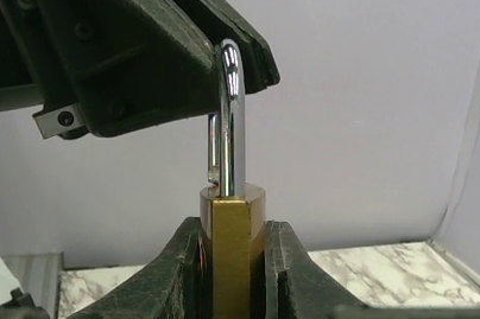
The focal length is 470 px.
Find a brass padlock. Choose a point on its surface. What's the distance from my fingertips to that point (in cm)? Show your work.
Where the fingertips would meet: pixel (237, 226), depth ≈ 14.9 cm
Brass padlock: pixel (231, 203), depth ≈ 11.0 cm
Forward = object depth − fingertip depth = 11.0 − 14.9 = -3.9 cm
Right of the fingertips ≈ 0.0 cm
Down from the fingertips ≈ -1.0 cm
Distance = √(forward² + right² + down²) = √((-3.9)² + 0.0² + (-1.0)²) = 4.0 cm
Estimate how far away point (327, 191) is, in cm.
88.6
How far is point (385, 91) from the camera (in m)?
0.833
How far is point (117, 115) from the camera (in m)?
0.169
